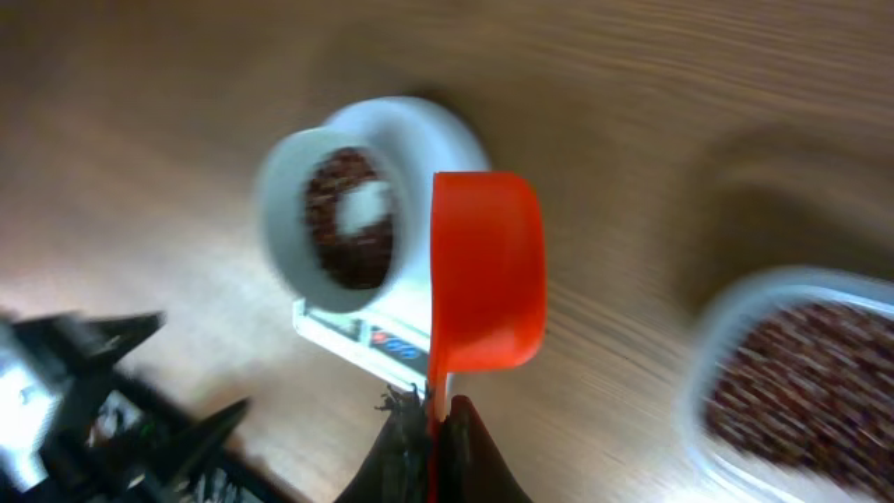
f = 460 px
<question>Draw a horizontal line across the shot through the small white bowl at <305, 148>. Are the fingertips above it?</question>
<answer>No</answer>
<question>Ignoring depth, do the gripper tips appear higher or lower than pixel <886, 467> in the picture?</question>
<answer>Higher</answer>
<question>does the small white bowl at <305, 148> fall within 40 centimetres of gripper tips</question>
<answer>Yes</answer>
